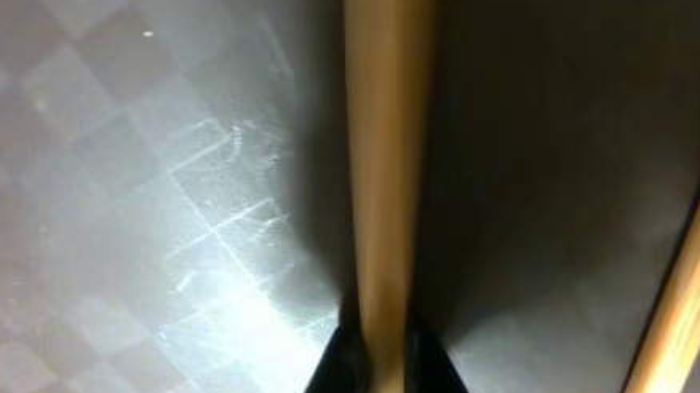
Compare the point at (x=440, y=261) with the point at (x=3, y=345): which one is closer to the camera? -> Going with the point at (x=440, y=261).
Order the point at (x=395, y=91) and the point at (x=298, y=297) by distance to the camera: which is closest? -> Closer: the point at (x=395, y=91)
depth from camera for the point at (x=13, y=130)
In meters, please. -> About 0.089 m.
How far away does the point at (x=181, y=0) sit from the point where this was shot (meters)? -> About 0.077 m from the camera.
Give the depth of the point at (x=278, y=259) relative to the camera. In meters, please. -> It's roughly 0.093 m from the lens.
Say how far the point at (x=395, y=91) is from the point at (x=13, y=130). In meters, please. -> Just about 0.064 m.
